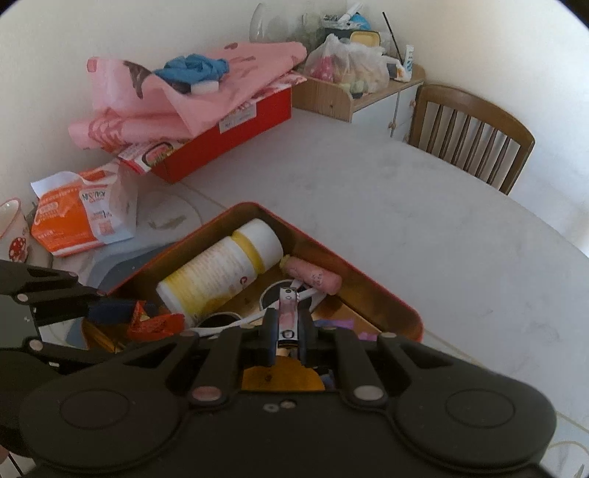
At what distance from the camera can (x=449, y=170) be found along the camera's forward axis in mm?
378

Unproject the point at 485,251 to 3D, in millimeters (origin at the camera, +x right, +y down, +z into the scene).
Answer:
(238, 1, 271)

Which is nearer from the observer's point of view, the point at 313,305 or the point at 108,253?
the point at 313,305

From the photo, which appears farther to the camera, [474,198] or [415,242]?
[474,198]

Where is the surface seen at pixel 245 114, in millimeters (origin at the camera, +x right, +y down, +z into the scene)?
(-69, -219, 401)

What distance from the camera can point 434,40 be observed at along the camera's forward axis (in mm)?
646

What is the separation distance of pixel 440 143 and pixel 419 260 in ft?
2.711

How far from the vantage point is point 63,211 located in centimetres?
23.7

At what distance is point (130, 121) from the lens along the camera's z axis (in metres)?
0.248

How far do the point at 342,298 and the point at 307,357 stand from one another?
0.451 feet

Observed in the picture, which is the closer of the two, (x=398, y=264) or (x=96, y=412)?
(x=96, y=412)

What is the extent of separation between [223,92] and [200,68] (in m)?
0.061

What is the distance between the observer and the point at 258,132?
0.451 m

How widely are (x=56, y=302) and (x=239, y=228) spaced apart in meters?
0.169

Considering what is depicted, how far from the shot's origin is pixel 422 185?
0.352 m

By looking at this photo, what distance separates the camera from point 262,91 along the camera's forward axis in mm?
317

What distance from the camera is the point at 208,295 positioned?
7.68 inches

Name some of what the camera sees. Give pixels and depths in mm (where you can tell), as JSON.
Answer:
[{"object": "red box", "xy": [228, 136], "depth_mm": 401}, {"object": "mug", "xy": [13, 228]}, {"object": "cluttered sideboard", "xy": [357, 92]}, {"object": "silver nail clipper", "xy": [286, 313]}]
